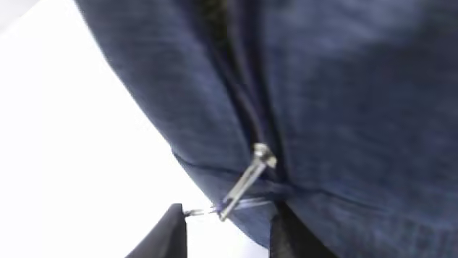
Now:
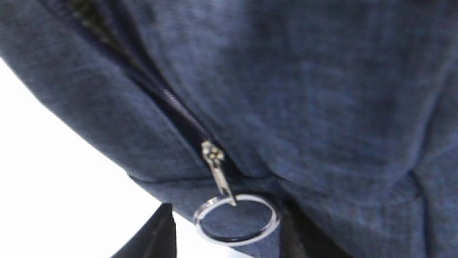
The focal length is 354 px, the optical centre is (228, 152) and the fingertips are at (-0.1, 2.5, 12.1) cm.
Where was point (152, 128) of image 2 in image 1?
[211, 114]
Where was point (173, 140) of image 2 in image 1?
[229, 131]
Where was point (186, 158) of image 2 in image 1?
[236, 151]
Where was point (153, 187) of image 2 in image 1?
[194, 170]
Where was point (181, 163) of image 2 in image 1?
[229, 155]
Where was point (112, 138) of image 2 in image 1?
[168, 115]
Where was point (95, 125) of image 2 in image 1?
[156, 98]
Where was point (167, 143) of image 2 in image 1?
[222, 132]
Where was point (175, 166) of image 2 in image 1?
[223, 156]
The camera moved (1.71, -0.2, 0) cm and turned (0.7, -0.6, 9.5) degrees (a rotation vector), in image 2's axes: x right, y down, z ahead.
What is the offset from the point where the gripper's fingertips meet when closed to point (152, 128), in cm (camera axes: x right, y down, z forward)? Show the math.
Match in image 1: (211, 114)
Lens distortion: small
With the camera's turn undone = (211, 114) rotated by (-0.7, 0.6, -9.5) degrees = (209, 121)
Shift in x = 209 - 152 = 57 px
Pixels from centre = 209 - 228 = -19 px
Depth = (focal length · move right - pixels from centre · move ahead) / shift = (354 · 1.71 - (-19) · 0) / 57 = (605.34 - 0) / 57 = 605.34 / 57 = 10.6 cm
Right of the camera = (x - centre x) · depth / focal length = (152 - 228) · 10.6 / 354 = -2.3 cm
Down from the camera = (y - centre y) · depth / focal length = (128 - 152) · 10.6 / 354 = -0.7 cm
From the fingertips = (right, down, depth) - fingertips = (-2.3, -0.7, 10.6) - (-0.1, 2.5, 12.1) = (-2.2, -3.2, -1.5) cm
Would the fingertips close on that exact spot? no
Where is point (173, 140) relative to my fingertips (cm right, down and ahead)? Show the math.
Match in image 1: (229, 131)
Lens distortion: small
With the camera's turn undone = (229, 131) rotated by (-0.7, 0.6, -9.5) degrees = (230, 135)
Shift in x = 230 - 173 = 57 px
Pixels from centre = 230 - 228 = 2 px
Depth = (focal length · move right - pixels from centre · move ahead) / shift = (354 · 1.71 - 2 · 0) / 57 = (605.34 - 0) / 57 = 605.34 / 57 = 10.6 cm
Right of the camera = (x - centre x) · depth / focal length = (173 - 228) · 10.6 / 354 = -1.6 cm
Down from the camera = (y - centre y) · depth / focal length = (140 - 152) · 10.6 / 354 = -0.4 cm
From the fingertips = (right, down, depth) - fingertips = (-1.6, -0.4, 10.6) - (-0.1, 2.5, 12.1) = (-1.5, -2.9, -1.5) cm
Would the fingertips close on that exact spot? no
